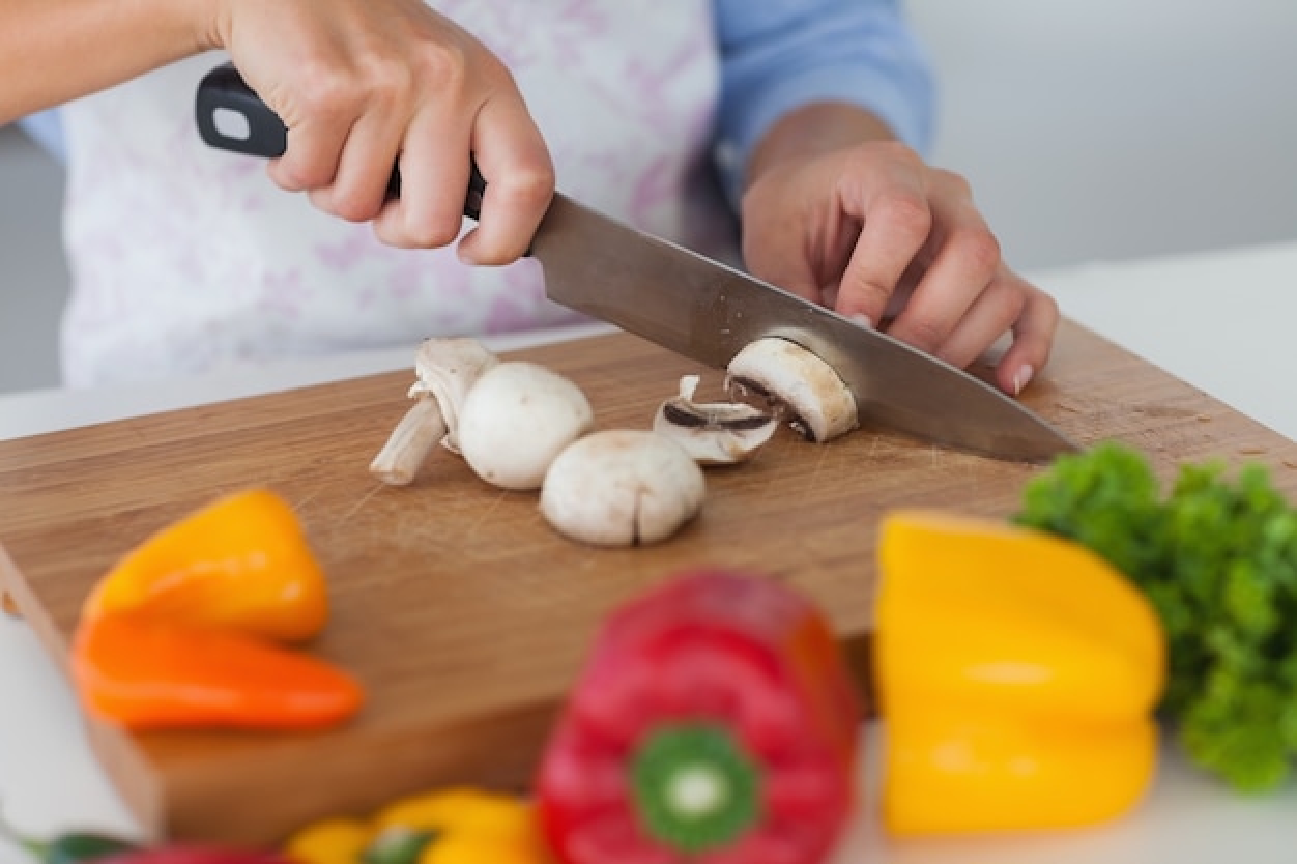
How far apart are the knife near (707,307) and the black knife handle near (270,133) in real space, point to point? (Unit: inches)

Roughly 6.3 in.

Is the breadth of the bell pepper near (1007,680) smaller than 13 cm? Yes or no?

Yes

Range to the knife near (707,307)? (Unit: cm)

About 98.8 cm.

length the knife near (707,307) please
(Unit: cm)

That's around 31.8 cm.

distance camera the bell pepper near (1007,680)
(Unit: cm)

74.8 cm or so.

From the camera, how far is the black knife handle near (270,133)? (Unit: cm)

Close to 97.8 cm.

